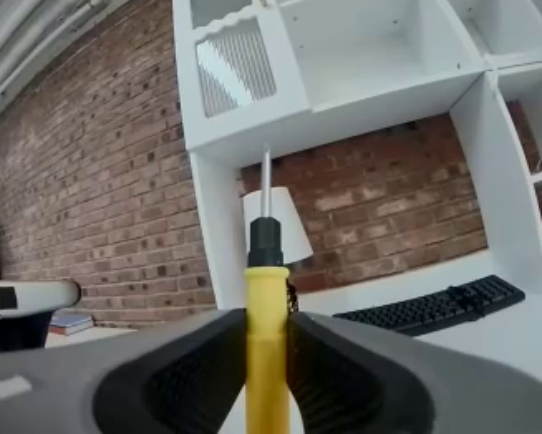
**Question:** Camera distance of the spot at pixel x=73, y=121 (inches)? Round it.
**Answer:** 45 inches.

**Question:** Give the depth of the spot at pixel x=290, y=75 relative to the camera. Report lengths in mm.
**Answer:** It's roughly 484 millimetres from the lens.

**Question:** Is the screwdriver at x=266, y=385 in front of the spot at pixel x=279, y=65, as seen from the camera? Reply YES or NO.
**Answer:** YES

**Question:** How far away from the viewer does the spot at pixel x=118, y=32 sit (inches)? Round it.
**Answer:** Estimated at 42 inches.

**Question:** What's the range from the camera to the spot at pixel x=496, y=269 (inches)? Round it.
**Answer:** It's 21 inches away.

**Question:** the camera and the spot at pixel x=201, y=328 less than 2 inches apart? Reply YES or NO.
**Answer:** NO

